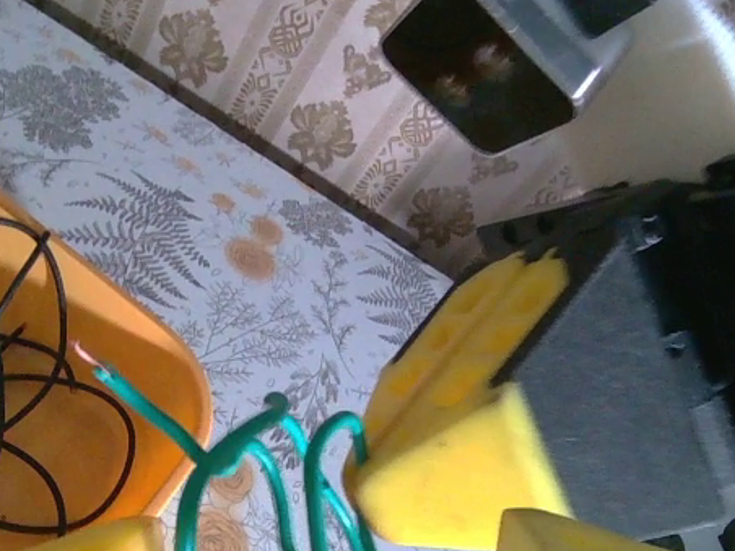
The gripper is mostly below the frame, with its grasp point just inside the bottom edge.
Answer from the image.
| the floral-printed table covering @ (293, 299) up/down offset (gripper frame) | Down: 12 centimetres. |
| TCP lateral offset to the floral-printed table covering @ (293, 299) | Left: 2 centimetres. |
